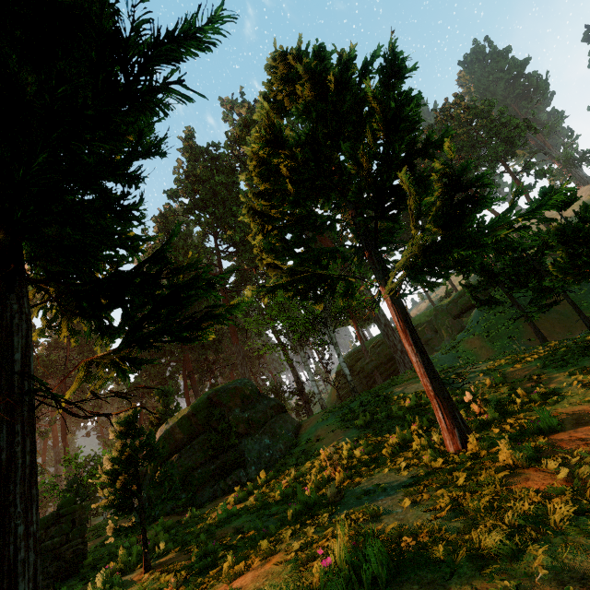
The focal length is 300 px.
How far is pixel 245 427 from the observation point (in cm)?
1496

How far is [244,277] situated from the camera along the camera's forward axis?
4269cm

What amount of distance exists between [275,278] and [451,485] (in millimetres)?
7903

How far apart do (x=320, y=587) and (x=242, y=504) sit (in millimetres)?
8713

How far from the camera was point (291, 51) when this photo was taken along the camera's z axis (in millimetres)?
9023

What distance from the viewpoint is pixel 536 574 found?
2076 millimetres

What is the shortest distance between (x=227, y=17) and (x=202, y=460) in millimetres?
15963

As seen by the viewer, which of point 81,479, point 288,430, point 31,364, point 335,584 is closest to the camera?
point 31,364

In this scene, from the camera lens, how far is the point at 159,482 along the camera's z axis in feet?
25.0

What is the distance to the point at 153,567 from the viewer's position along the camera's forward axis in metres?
6.85

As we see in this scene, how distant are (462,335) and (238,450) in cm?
2406

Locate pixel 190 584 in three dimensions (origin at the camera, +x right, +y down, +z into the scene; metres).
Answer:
(-1.68, 4.64, 4.72)

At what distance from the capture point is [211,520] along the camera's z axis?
9391 mm

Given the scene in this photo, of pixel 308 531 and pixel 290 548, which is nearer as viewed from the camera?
pixel 290 548

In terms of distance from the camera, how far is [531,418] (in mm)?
7211

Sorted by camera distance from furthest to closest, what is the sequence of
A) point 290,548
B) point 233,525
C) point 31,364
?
point 233,525
point 290,548
point 31,364

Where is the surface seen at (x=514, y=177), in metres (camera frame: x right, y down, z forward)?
(39.01, -20.86, 52.34)

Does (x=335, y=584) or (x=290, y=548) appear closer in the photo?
(x=335, y=584)

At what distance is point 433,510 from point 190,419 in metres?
13.4

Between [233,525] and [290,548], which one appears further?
[233,525]

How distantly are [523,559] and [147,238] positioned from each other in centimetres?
450

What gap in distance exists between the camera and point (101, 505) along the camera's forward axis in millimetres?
7000

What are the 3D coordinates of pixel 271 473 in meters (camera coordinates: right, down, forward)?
(-0.95, 7.21, 11.93)
